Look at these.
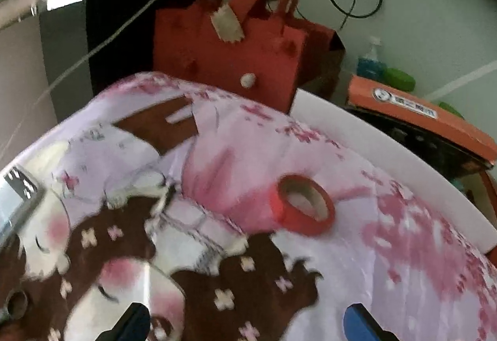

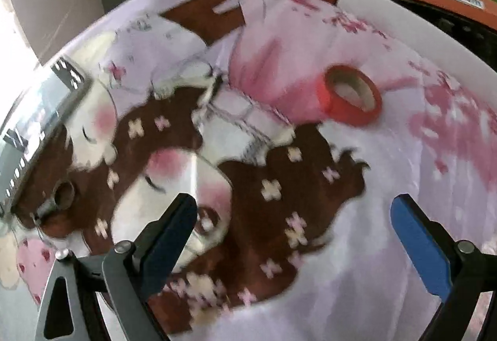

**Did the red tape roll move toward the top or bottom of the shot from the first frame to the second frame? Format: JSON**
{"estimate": "top"}

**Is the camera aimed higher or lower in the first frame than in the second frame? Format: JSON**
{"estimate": "higher"}

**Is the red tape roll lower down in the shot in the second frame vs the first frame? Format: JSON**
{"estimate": "no"}

